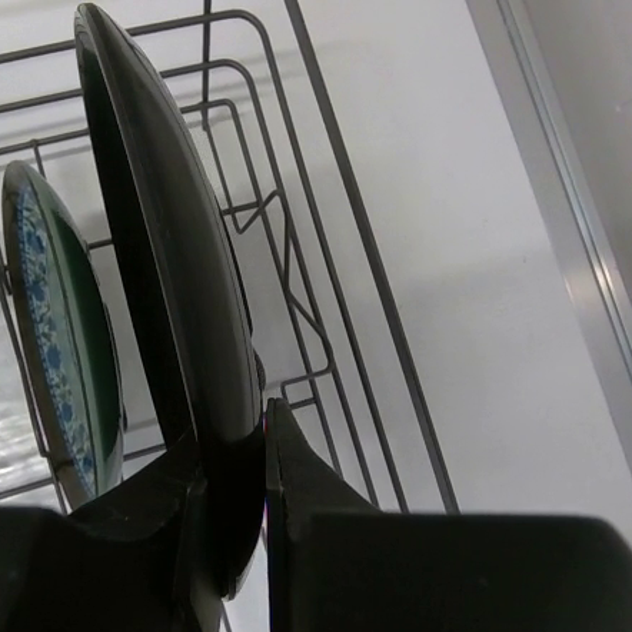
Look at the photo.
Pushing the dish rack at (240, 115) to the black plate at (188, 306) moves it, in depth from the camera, closer
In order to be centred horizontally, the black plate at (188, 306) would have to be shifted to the right.
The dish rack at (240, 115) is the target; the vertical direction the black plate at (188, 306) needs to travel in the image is up.
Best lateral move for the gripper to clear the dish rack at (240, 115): right.
